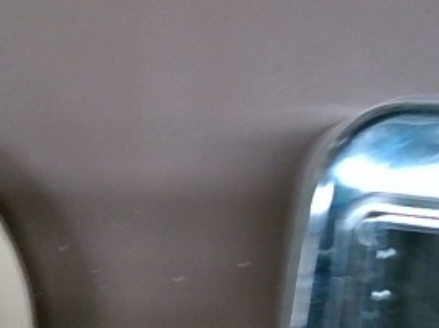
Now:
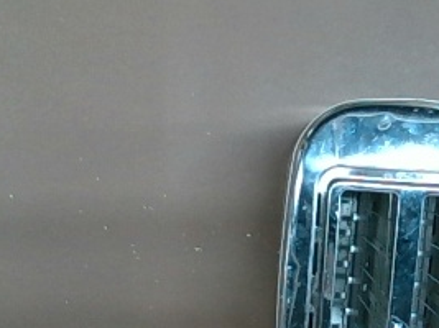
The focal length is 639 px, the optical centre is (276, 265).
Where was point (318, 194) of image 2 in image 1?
[344, 232]
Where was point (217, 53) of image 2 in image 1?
[213, 31]
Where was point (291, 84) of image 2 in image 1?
[307, 75]
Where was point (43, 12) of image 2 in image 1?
out of view
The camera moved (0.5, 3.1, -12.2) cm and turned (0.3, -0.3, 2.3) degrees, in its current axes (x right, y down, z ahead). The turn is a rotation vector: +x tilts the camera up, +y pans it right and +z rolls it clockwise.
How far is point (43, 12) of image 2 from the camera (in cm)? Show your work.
Match in image 1: out of view, so can't triangulate
Estimated depth ≈ 55.1 cm
